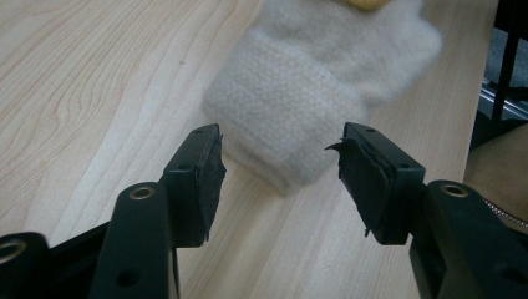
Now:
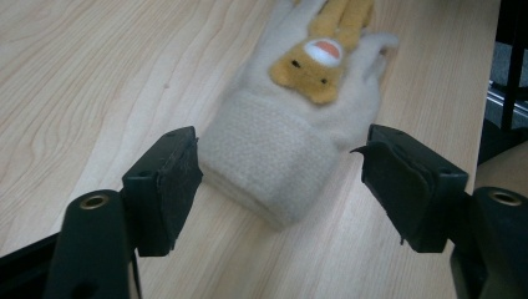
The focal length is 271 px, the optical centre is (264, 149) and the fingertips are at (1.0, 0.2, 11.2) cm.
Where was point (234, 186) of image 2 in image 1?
[241, 146]
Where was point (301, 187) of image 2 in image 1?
[316, 152]
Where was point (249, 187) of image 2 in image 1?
[257, 149]
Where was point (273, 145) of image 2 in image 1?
[287, 104]
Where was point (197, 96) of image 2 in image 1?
[211, 73]
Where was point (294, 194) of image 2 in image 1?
[307, 159]
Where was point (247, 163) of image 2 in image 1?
[256, 124]
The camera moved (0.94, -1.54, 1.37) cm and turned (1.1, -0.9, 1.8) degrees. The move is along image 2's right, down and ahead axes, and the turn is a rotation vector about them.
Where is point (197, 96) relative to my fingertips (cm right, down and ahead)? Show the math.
In image 1: (211, 73)
Lens distortion: small
Corrected for the turn = (211, 73) rotated by (-1.1, 0.9, -1.8) degrees = (213, 80)
Shift in x = 213 - 197 = 16 px
Pixels from centre = 213 - 264 = -51 px
Depth = (focal length · move right - pixels from centre · move ahead) / shift = (271 · 0.94 - (-51) · 1.37) / 16 = (254.74 - (-69.87)) / 16 = 324.61 / 16 = 20.3 cm
Right of the camera = (x - centre x) · depth / focal length = (197 - 264) · 20.3 / 271 = -5.0 cm
Down from the camera = (y - centre y) · depth / focal length = (96 - 149) · 20.3 / 271 = -4.0 cm
Offset = (right, down, depth) - fingertips = (-5.0, -4.0, 20.3) - (1.0, 0.2, 11.2) = (-6.0, -4.2, 9.1) cm
Would closing now pinch that exact spot? no
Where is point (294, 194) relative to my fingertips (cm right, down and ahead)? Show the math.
In image 1: (307, 159)
Lens distortion: small
Corrected for the turn = (307, 159) rotated by (-1.1, 0.9, -1.8) degrees = (312, 163)
Shift in y = 163 - 194 = -31 px
Pixels from centre = 163 - 149 = 14 px
Depth = (focal length · move down - pixels from centre · move ahead) / shift = (271 · (-1.54) - 14 · 1.37) / (-31) = (-417.34 - 19.18) / (-31) = -436.52 / (-31) = 14.1 cm
Right of the camera = (x - centre x) · depth / focal length = (294 - 264) · 14.1 / 271 = 1.6 cm
Down from the camera = (y - centre y) · depth / focal length = (194 - 149) · 14.1 / 271 = 2.3 cm
Offset = (right, down, depth) - fingertips = (1.6, 2.3, 14.1) - (1.0, 0.2, 11.2) = (0.6, 2.1, 2.9) cm
Would closing now pinch that exact spot? no
